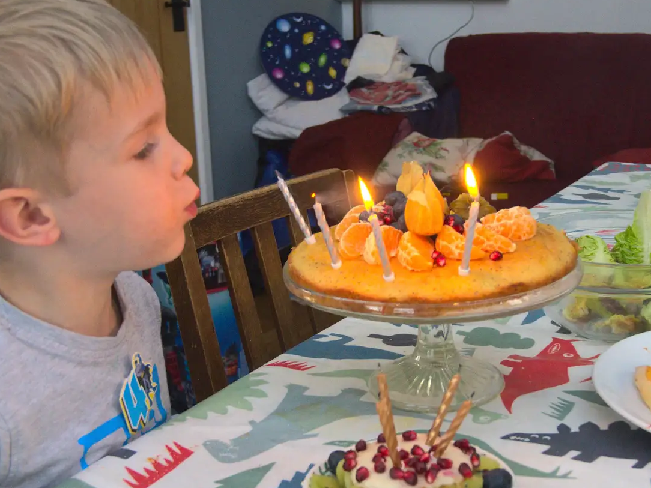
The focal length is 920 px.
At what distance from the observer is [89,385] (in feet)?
3.32

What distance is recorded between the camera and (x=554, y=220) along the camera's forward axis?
1358 millimetres

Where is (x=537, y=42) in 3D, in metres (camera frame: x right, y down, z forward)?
(0.98, -0.93, 4.26)

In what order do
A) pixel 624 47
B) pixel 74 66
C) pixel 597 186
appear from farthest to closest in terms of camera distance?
pixel 624 47 > pixel 597 186 > pixel 74 66

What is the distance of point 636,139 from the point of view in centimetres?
401

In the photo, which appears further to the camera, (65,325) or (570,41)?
(570,41)

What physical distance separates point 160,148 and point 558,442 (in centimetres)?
49

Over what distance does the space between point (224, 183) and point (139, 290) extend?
3398 mm

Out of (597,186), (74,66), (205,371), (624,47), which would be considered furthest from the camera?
(624,47)

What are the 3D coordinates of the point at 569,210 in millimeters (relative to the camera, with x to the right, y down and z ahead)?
(381, -52, 1433)

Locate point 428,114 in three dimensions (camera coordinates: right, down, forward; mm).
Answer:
(477, -597, 4252)

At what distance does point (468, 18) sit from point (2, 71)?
4172 millimetres

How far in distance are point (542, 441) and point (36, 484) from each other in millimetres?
517

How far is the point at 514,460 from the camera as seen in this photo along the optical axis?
0.83m

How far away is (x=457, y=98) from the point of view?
4.38 metres

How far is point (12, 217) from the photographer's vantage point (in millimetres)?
910

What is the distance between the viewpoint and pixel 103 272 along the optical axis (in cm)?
99

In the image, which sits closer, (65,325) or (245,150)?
(65,325)

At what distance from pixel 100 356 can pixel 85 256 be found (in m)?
0.13

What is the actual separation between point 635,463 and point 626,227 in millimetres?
580

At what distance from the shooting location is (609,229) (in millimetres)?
1343

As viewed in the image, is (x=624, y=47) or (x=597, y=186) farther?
(x=624, y=47)

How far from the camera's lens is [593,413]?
91cm
